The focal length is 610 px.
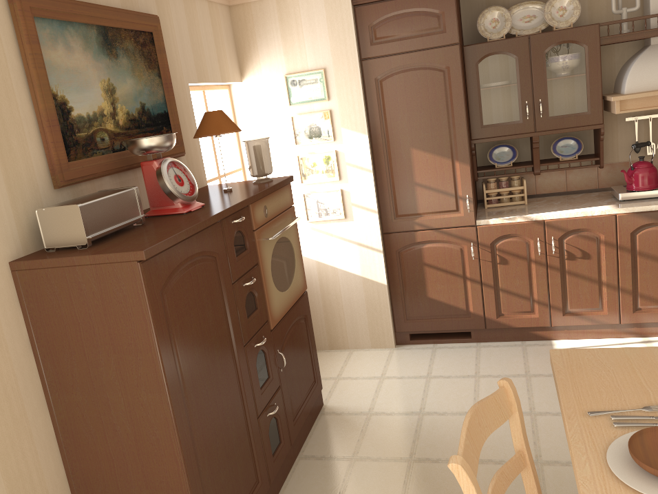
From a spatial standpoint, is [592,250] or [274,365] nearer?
[274,365]

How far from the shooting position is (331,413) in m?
3.46

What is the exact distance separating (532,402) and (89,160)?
2.50 meters

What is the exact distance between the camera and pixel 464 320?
160 inches

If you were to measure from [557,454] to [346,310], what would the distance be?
5.79 ft

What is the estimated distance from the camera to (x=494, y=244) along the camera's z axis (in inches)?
153

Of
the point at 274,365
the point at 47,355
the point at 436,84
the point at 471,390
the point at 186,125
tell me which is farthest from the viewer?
the point at 436,84

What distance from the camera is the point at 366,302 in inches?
164

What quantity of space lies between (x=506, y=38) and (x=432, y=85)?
583mm

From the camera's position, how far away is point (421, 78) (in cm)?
373

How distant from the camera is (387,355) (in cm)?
411

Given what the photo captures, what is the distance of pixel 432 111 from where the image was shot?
377 centimetres

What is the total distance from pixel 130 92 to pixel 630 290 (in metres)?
3.07

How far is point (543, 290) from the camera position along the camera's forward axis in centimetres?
389

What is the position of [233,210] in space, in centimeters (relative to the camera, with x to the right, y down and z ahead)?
(-39, -15, 248)

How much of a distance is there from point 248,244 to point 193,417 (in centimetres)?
83

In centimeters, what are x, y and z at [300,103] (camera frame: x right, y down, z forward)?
(-18, -92, 392)

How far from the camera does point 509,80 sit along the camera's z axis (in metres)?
3.90

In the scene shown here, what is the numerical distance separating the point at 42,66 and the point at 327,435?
221 cm

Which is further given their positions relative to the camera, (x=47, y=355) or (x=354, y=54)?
(x=354, y=54)

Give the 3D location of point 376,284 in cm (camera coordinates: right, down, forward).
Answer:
(32, 25, 412)

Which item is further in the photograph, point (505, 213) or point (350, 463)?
point (505, 213)

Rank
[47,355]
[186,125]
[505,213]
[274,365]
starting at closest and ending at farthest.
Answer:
[47,355]
[274,365]
[186,125]
[505,213]
